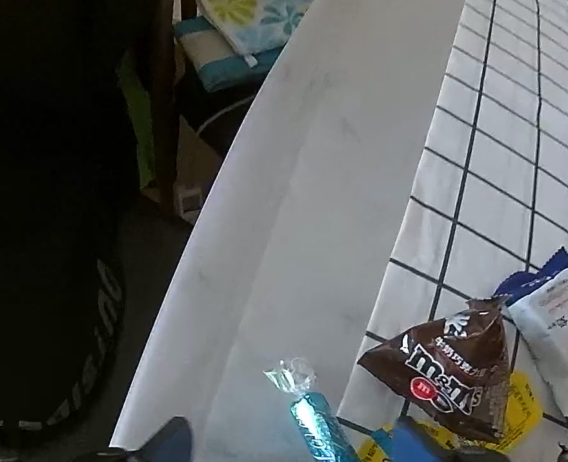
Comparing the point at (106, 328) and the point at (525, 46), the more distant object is the point at (106, 328).
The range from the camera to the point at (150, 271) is 48.7 centimeters.
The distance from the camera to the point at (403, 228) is 22.6 centimeters.
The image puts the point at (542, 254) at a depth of 23.9 centimeters.
